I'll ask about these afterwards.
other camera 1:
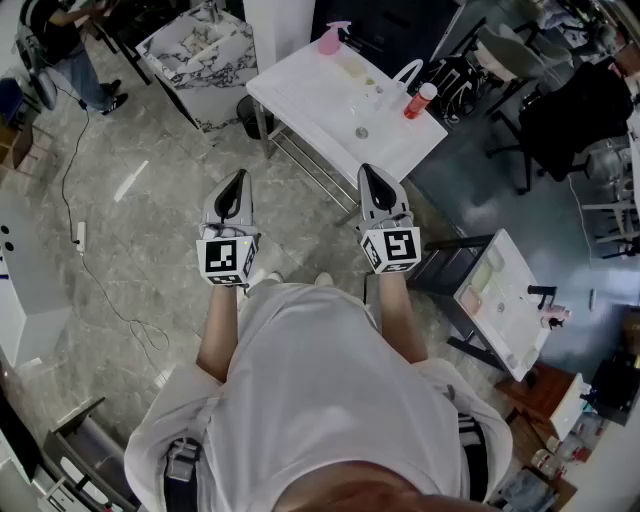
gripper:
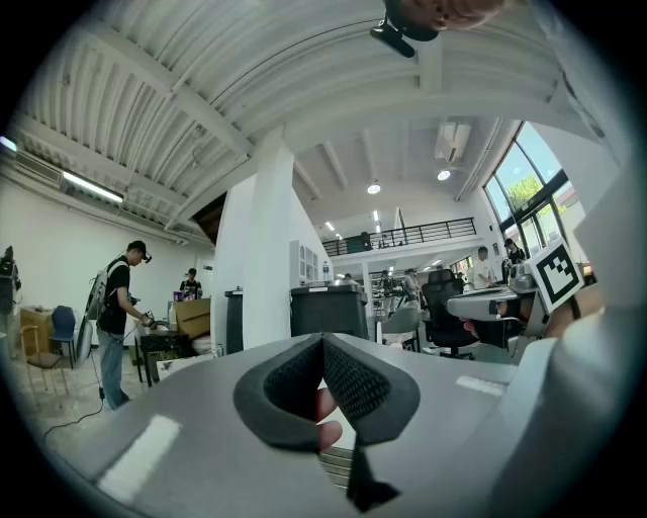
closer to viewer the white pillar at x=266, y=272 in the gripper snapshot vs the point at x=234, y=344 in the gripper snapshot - the white pillar at x=266, y=272 in the gripper snapshot
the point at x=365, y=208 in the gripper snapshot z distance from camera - 6.65 meters
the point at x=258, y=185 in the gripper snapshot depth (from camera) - 1.11 meters
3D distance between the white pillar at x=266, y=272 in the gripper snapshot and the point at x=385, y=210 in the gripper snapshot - 7.00 meters
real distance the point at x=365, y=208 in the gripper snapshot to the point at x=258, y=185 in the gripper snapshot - 6.27 meters
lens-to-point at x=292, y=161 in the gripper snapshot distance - 1.36 meters
